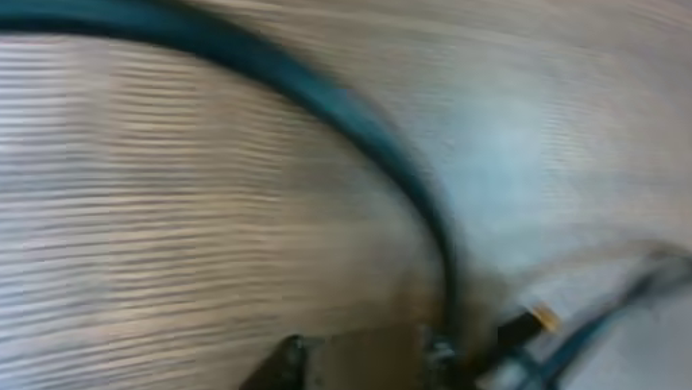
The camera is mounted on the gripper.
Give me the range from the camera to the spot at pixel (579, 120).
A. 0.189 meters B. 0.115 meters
A.

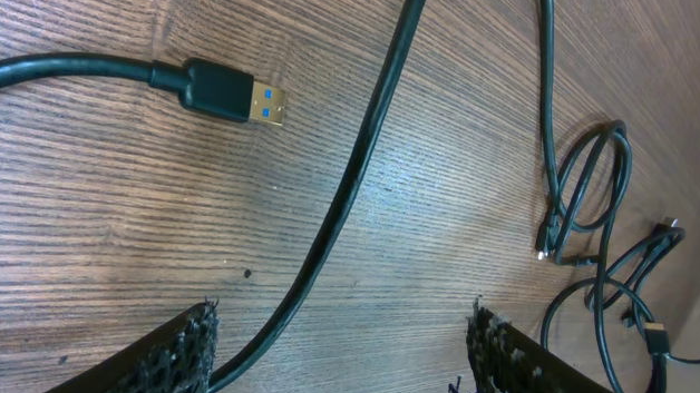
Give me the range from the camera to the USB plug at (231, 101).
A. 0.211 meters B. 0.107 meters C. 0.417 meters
B.

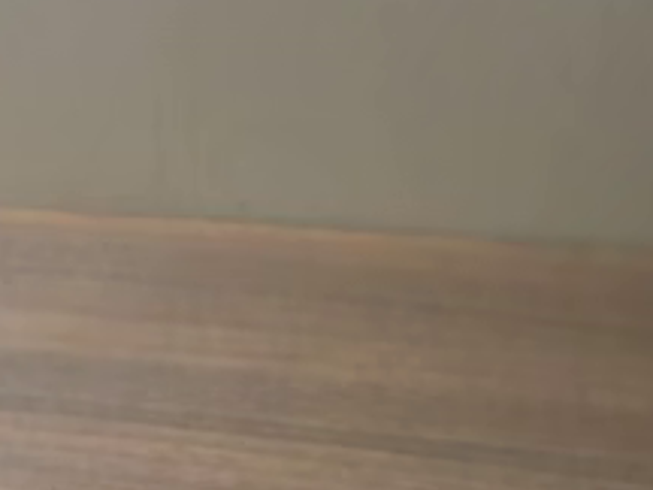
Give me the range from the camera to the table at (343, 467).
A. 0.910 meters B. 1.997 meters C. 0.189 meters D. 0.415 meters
D.

